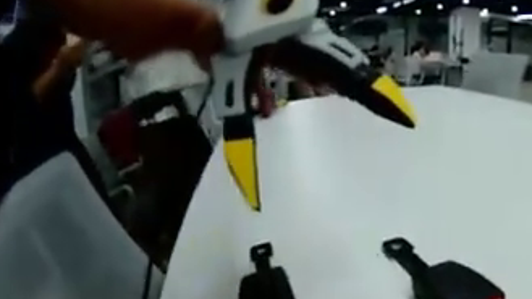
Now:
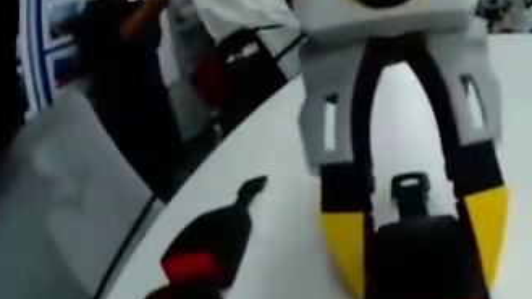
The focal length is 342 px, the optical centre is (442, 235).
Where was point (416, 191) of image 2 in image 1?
[405, 246]
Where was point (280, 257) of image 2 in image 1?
out of view
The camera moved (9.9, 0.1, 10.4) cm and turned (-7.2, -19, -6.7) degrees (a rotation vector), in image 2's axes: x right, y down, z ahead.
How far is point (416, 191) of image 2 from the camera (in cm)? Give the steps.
Same point in image 1: (405, 246)
Lens distortion: small
With the camera's turn undone = (405, 246) rotated by (7.2, 19, 6.7) degrees = (521, 205)
Shift in x = 521 - 416 = 105 px
Pixels from centre = 521 - 442 = 79 px
Depth = (focal length · move right - pixels from centre · move ahead) / shift = (342 · 9.9 - 79 · 10.4) / 105 = (3385.8 - 821.6) / 105 = 2564.2 / 105 = 24.4 cm
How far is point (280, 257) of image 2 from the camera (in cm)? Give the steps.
Same point in image 1: out of view, so can't triangulate
Estimated depth ≈ 20.3 cm
